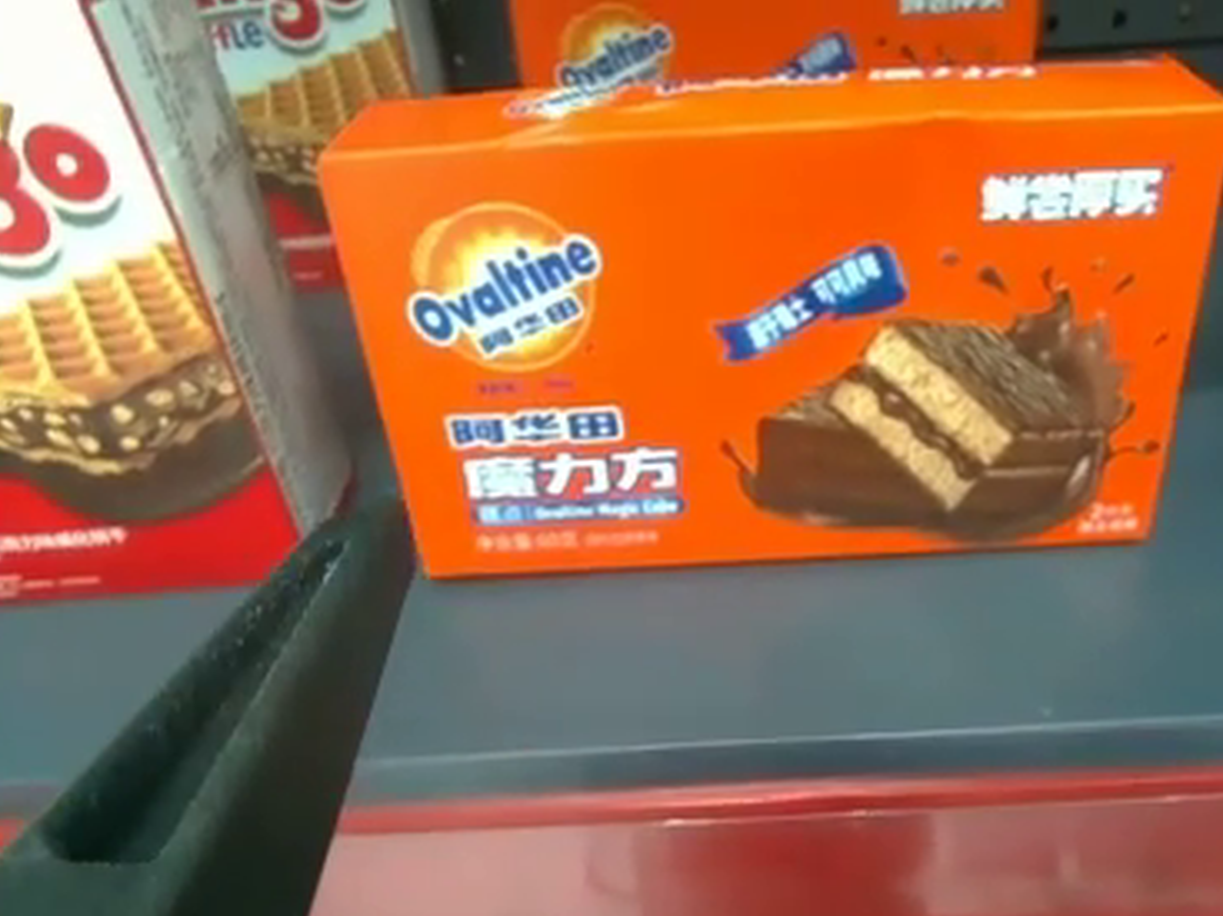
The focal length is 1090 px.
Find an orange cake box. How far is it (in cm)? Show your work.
Position in the image: (774, 314)
Opposite edges: (365, 339), (1197, 296)
Apparent size = sqrt((1197 - 365)^2 + (339 - 296)^2) = 833 px
Actual size ≈ 17.2 cm
Depth = focal length * actual size / apparent size = 1090 * 17.2 / 833 = 22.5 cm
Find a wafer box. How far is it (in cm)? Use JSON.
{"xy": [318, 48], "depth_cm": 34.3}
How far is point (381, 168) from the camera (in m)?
0.203
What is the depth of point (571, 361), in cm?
23.0
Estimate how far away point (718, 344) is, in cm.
22.7
